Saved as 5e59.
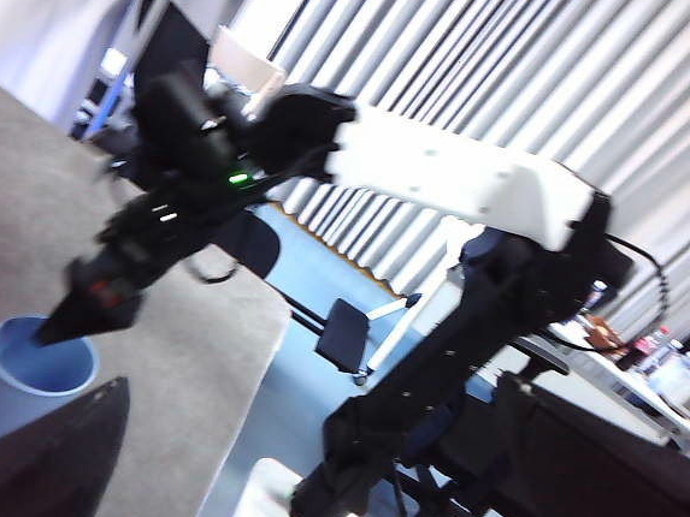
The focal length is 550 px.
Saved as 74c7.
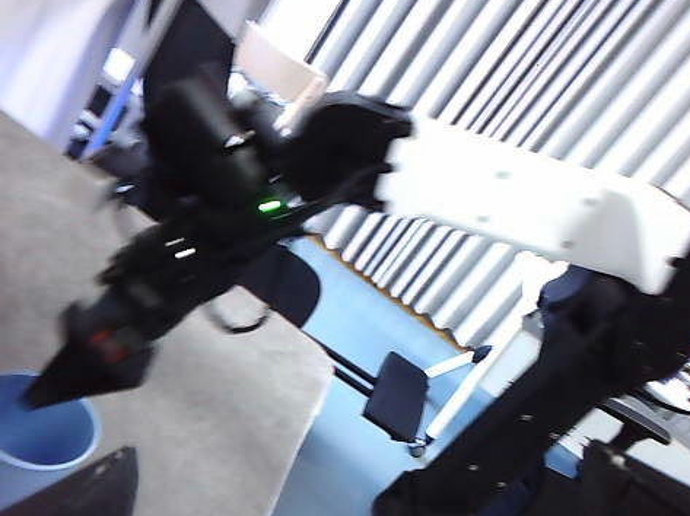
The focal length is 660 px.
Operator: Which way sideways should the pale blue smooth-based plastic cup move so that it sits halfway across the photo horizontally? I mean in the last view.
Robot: Right.
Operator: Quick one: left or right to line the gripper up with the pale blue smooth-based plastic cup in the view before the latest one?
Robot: Left.
